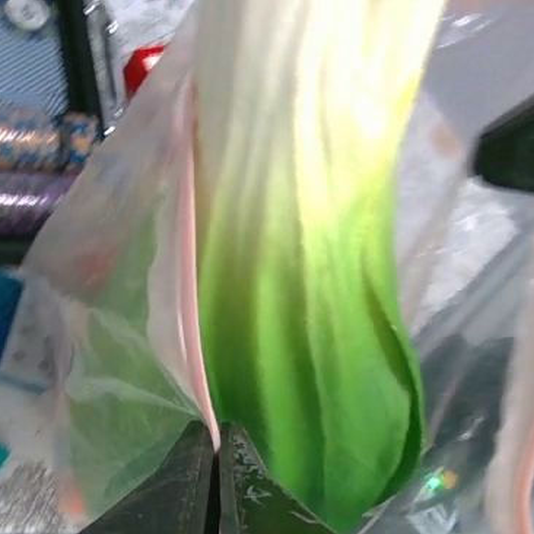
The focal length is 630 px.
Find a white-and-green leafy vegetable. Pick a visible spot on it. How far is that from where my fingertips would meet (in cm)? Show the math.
Where the fingertips would meet: at (215, 434), depth ≈ 14.9 cm
White-and-green leafy vegetable: at (310, 63), depth ≈ 11.4 cm
Ahead = object depth - fingertip depth = 11.4 - 14.9 = -3.5 cm
Right of the fingertips ≈ 1.8 cm
Down from the fingertips ≈ -7.2 cm
Total distance = √(ahead² + right² + down²) = √((-3.5)² + 1.8² + (-7.2)²) = 8.2 cm
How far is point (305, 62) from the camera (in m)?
0.114
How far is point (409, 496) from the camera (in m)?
0.501
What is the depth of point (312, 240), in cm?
12.5
